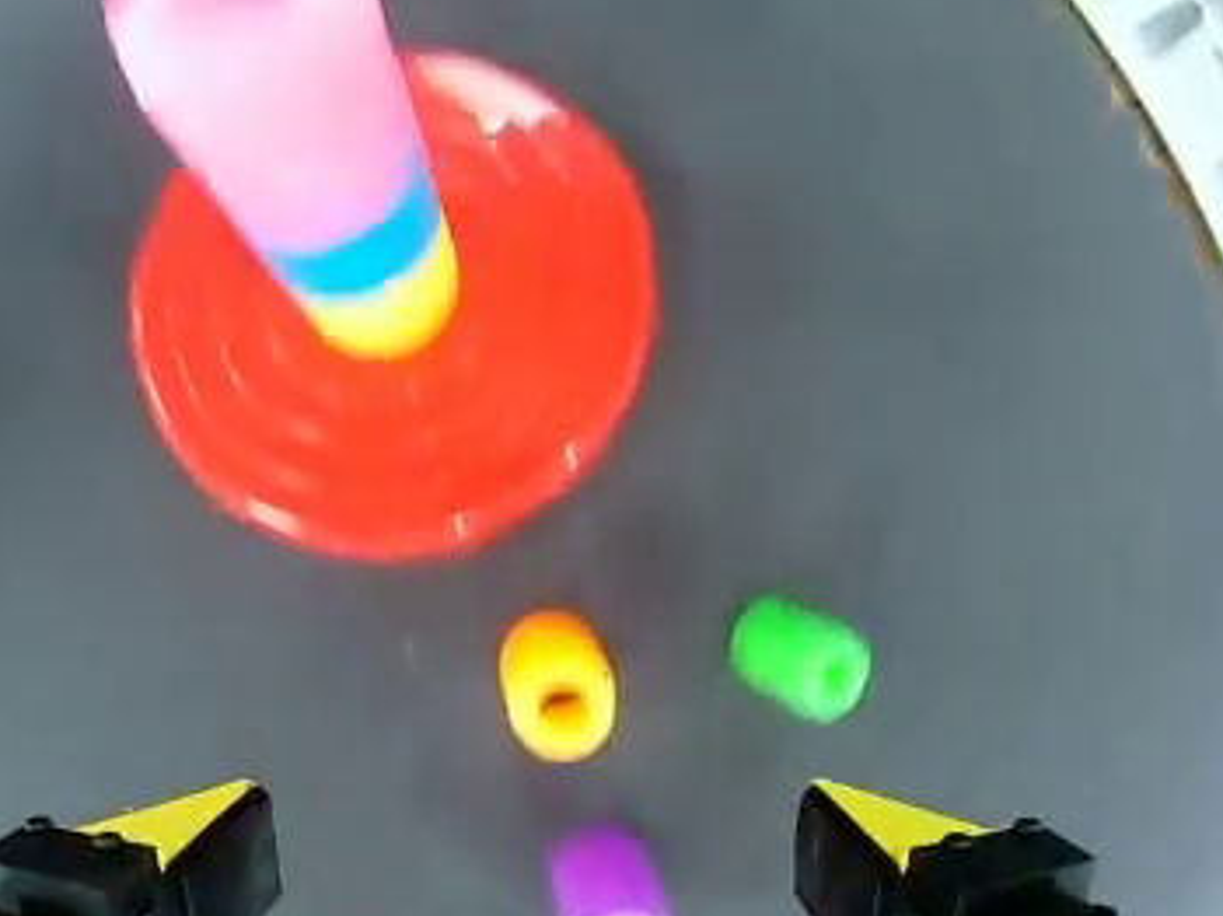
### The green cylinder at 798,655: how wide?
The real-world width of the green cylinder at 798,655 is close to 28 millimeters.

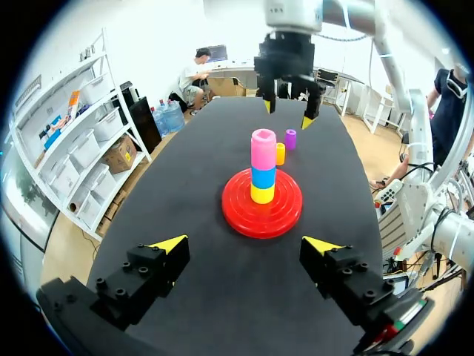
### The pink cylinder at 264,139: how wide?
The real-world width of the pink cylinder at 264,139 is close to 36 millimeters.

